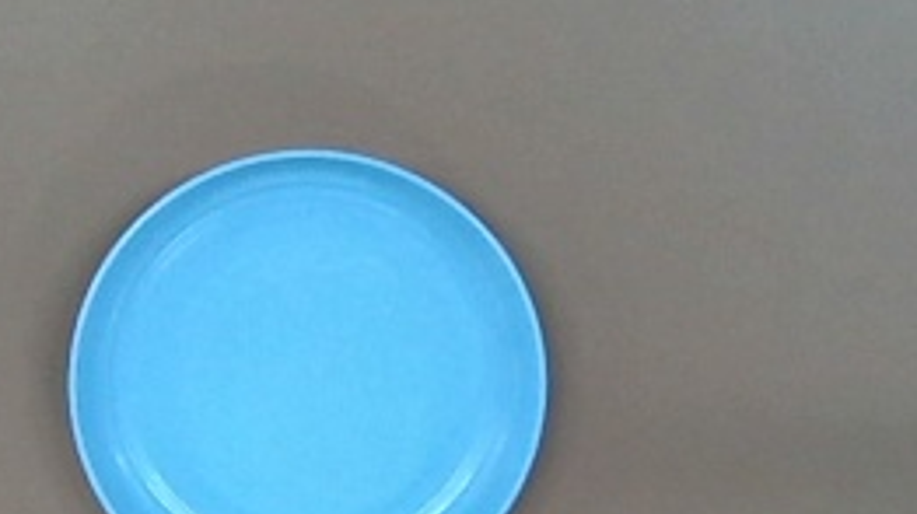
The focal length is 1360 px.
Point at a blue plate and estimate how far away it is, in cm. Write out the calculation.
Location: (306, 354)
Edge pixels: (71, 384), (544, 384)
Apparent span = 544 - 71 = 473 px
Real span ≈ 19.9 cm
Distance from the camera = focal length * real span / apparent span = 1360 * 19.9 / 473 = 57.2 cm
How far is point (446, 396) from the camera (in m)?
0.58
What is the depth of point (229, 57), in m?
0.56
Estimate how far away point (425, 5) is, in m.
0.55
